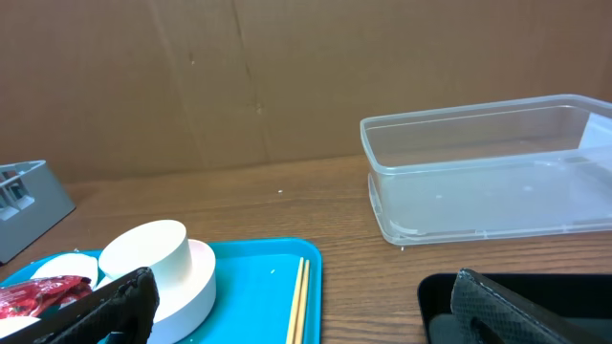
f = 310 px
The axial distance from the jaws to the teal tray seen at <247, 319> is 14.4 cm.
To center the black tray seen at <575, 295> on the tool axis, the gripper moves 21.8 cm to the right and 12.3 cm down.
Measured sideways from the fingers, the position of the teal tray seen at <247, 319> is 5.6 cm to the left.
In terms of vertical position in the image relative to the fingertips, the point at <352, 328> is further down.
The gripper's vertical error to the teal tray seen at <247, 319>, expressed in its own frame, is 18.9 cm down.
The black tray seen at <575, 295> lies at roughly 24.8 cm from the camera.
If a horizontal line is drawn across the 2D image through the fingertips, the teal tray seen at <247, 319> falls below it.
